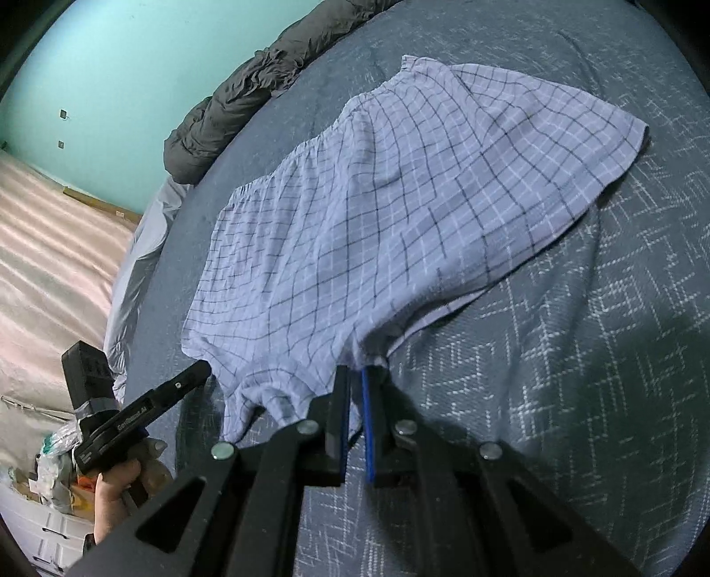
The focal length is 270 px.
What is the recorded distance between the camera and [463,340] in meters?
0.099

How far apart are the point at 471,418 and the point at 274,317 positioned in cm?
13.5

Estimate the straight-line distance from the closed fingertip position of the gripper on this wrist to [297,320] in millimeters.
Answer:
57

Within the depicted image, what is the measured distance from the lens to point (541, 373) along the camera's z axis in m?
0.073

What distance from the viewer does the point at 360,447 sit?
0.108 meters

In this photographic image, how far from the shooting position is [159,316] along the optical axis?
51.7 centimetres

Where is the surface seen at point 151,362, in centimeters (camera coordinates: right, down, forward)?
(-43.9, 11.5, 45.8)

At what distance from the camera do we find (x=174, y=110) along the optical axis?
2.833 feet

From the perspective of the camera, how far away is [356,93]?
24.9 cm

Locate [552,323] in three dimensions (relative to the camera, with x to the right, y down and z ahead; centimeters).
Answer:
(6.6, 0.5, 7.6)

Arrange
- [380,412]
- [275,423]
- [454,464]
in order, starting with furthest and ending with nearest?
[275,423] > [380,412] > [454,464]

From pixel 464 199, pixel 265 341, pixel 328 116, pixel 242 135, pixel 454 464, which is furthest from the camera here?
pixel 242 135

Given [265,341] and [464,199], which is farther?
[265,341]

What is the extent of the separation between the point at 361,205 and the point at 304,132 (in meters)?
0.224

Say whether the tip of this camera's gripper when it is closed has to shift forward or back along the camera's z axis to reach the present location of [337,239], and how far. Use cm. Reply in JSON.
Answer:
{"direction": "forward", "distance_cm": 2.9}

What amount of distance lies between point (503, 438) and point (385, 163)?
0.171 m

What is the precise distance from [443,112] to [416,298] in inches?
5.60

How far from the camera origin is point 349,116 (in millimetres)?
222

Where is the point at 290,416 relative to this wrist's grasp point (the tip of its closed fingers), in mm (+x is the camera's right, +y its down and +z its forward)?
(-37, 21, 8)

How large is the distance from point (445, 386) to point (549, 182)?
0.318 feet

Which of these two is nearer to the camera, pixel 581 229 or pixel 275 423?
pixel 581 229

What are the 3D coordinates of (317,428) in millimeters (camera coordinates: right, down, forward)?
(-13, 37, 80)

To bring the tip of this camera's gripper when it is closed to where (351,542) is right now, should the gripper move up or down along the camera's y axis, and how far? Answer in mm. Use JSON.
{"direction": "down", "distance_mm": 66}

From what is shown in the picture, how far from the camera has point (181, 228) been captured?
2.448ft

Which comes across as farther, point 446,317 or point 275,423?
point 275,423

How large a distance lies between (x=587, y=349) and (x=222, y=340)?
0.262 metres

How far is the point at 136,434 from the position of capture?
16.7 cm
